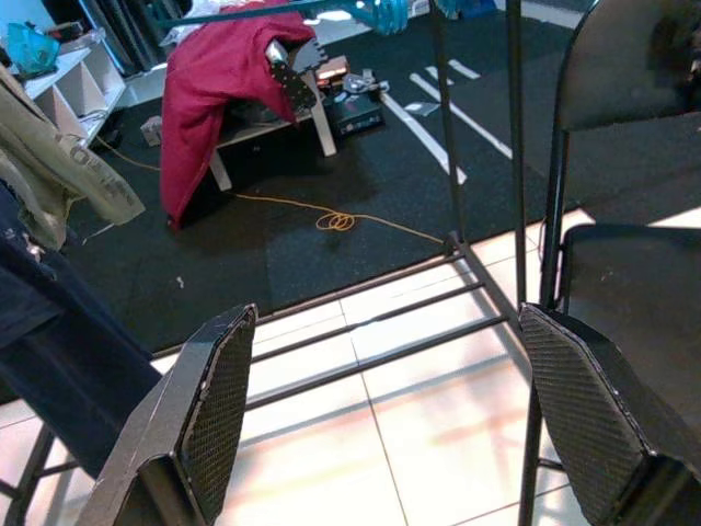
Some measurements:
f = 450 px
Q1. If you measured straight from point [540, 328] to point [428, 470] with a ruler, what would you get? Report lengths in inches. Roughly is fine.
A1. roughly 31 in

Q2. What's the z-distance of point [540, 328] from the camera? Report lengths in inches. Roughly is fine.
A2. 4 in or so.

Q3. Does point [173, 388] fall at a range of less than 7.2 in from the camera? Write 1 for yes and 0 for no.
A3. 1

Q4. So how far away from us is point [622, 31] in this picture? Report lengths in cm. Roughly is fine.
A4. 45 cm or so.

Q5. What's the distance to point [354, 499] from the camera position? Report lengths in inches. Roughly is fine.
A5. Its depth is about 31 in.

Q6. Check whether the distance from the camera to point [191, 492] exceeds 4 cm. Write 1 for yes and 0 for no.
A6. 1

